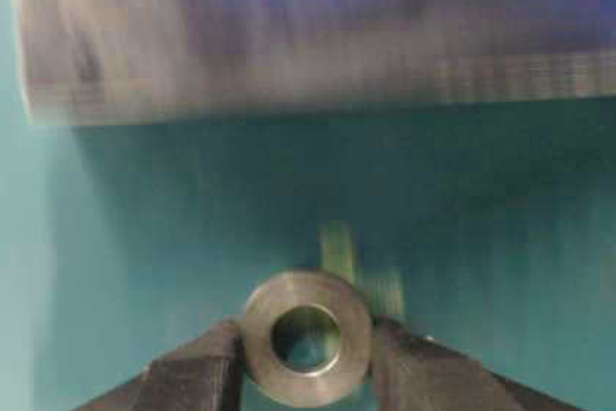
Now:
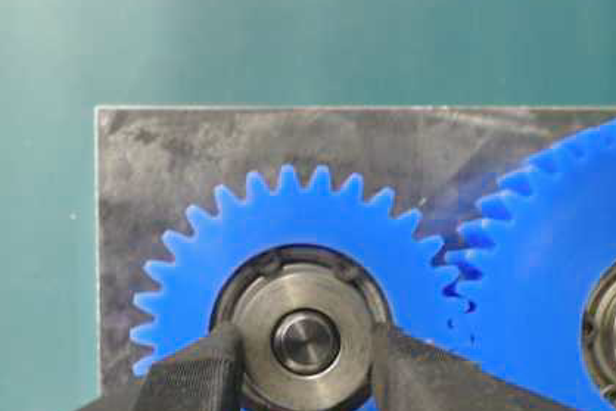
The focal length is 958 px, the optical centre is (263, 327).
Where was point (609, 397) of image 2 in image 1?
out of view
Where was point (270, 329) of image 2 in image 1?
moved
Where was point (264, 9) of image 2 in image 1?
out of view
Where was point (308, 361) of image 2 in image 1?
moved
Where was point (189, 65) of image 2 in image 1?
out of view
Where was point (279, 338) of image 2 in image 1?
moved
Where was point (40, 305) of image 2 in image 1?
out of view
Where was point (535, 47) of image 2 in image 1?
out of view
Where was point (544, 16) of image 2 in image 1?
out of view
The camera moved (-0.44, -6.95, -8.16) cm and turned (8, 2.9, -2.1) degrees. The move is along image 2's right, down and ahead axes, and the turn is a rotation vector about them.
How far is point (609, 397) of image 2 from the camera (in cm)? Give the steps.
Match in image 1: out of view, so can't triangulate
Depth by eye ≈ 18.0 cm
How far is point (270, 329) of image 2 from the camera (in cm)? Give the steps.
Match in image 1: it moved, so can't triangulate
Depth by eye ≈ 17.1 cm
